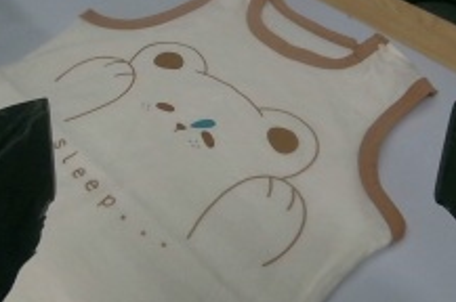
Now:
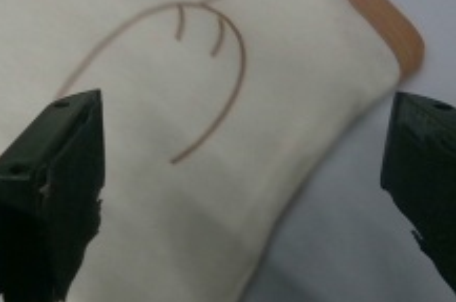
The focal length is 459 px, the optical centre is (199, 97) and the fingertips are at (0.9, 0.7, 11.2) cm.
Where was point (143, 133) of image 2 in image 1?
[248, 245]
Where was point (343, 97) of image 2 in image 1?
[358, 246]
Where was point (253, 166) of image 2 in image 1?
[307, 274]
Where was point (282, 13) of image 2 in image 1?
[328, 193]
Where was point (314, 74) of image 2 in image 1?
[343, 230]
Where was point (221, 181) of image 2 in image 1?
[289, 280]
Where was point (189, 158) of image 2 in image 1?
[272, 264]
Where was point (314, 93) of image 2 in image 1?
[342, 241]
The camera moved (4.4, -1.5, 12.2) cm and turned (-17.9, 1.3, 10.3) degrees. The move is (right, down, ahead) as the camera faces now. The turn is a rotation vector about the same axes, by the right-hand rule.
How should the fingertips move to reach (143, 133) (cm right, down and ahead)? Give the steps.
Match in image 1: (248, 245)
Lens distortion: small
With the camera's turn undone = (248, 245) rotated by (17.9, -1.3, -10.3) degrees = (247, 88)
Parallax in x = 247 − 143 = 104 px
Pixels from centre = 247 − 199 = 48 px
Depth = (focal length × move right − pixels from centre × move ahead) ÷ parallax = (459 × 4.4 − 48 × 12.2) ÷ 104 = (2019.6 − 585.6) ÷ 104 = 1434 ÷ 104 = 13.8 cm
Right of the camera = (x − centre x) × depth ÷ focal length = (143 − 199) × 13.8 ÷ 459 = -1.7 cm
Down from the camera = (y − centre y) × depth ÷ focal length = (133 − 97) × 13.8 ÷ 459 = 1.1 cm
From the fingertips = (right, down, depth) − fingertips = (-1.7, 1.1, 13.8) − (0.9, 0.7, 11.2) = (-2.6, 0.4, 2.6) cm
Between the fingers? no
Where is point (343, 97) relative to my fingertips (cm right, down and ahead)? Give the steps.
Match in image 1: (358, 246)
Lens distortion: small
With the camera's turn undone = (358, 246) rotated by (17.9, -1.3, -10.3) degrees = (351, 70)
Parallax in y = 70 − 97 = -27 px
Pixels from centre = 70 − 97 = -27 px
Depth = (focal length × move down − pixels from centre × move ahead) ÷ parallax = (459 × (-1.5) − (-27) × 12.2) ÷ (-27) = (-688.5 − (-329.4)) ÷ (-27) = -359.1 ÷ (-27) = 13.3 cm
Right of the camera = (x − centre x) × depth ÷ focal length = (343 − 199) × 13.3 ÷ 459 = 4.2 cm
Down from the camera = (y − centre y) × depth ÷ focal length = (97 − 97) × 13.3 ÷ 459 = 0.0 cm
From the fingertips = (right, down, depth) − fingertips = (4.2, 0.0, 13.3) − (0.9, 0.7, 11.2) = (3.3, -0.7, 2.1) cm
Between the fingers? no
